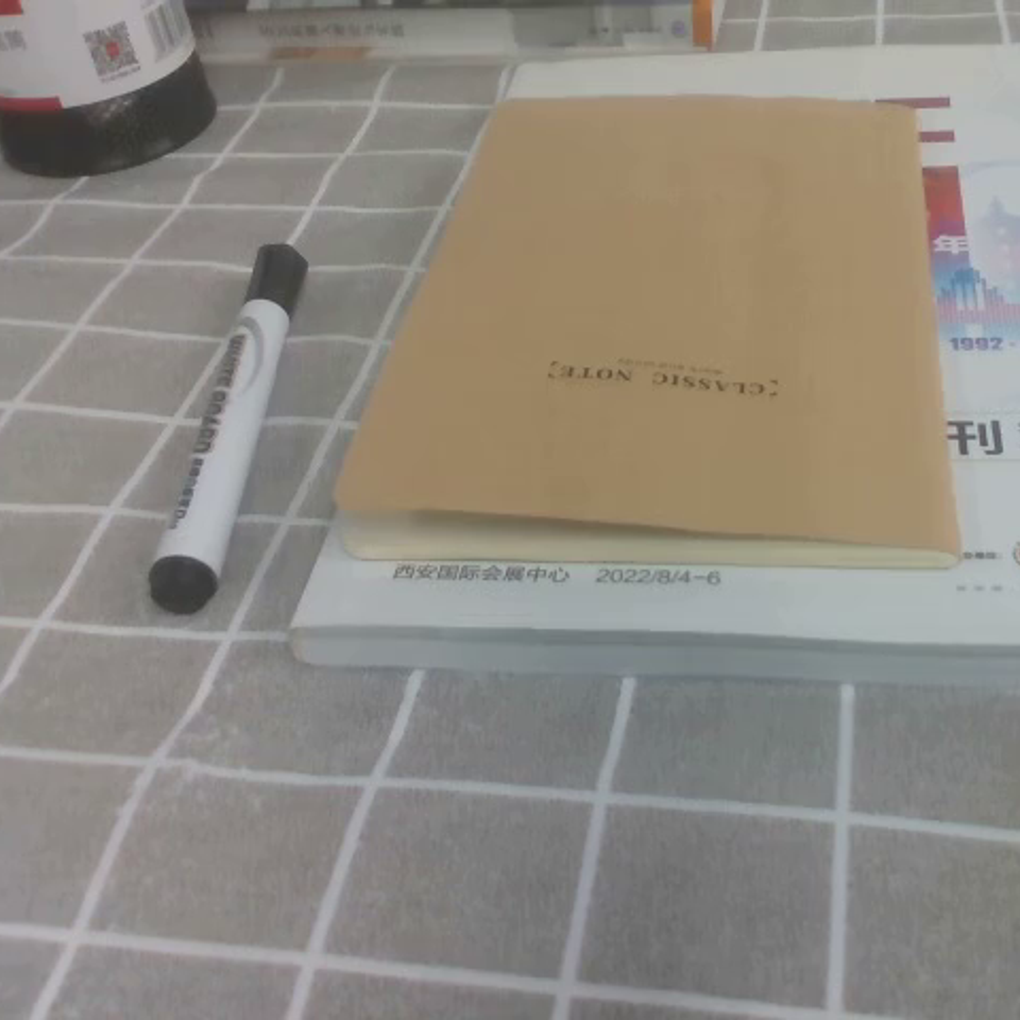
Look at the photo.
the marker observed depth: 13.4 in
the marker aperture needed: 0.6 in
